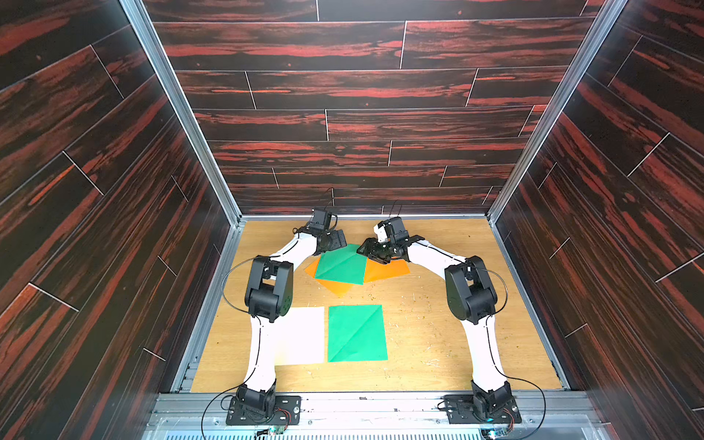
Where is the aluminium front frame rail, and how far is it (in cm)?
(202, 415), 68.6 cm
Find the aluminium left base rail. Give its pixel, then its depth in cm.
(183, 382), 82.2 cm
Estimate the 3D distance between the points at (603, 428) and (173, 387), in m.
1.246
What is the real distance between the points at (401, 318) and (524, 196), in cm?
67.6
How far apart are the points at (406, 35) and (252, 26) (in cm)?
40.5
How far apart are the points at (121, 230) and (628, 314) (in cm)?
124.3
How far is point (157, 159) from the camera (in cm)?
77.5
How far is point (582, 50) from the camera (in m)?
0.750
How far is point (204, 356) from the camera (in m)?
0.855
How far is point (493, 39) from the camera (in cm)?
72.9
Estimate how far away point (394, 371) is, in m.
0.823
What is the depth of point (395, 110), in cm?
87.2
